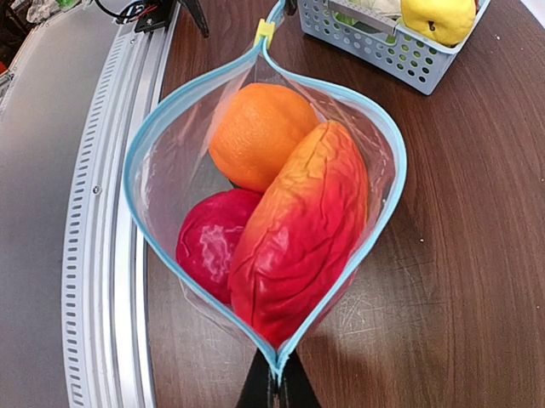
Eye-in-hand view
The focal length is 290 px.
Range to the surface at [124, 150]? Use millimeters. 323 mm
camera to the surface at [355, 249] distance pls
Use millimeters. 111 mm
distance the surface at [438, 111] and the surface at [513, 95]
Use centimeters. 14.3 cm
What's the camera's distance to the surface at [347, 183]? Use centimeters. 11.6 cm
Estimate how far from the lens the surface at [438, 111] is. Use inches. 11.3 in
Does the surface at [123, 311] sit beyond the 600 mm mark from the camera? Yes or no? no
